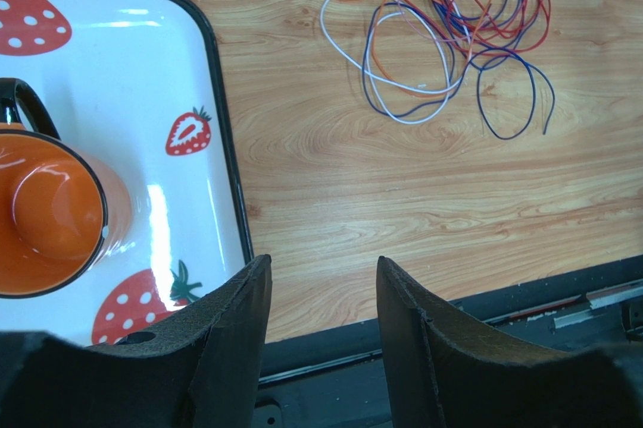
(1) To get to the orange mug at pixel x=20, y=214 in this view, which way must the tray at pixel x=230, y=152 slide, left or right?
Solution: Left
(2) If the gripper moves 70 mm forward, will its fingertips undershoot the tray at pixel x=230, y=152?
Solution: Yes
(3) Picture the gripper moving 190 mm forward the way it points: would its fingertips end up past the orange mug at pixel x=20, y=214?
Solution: Yes
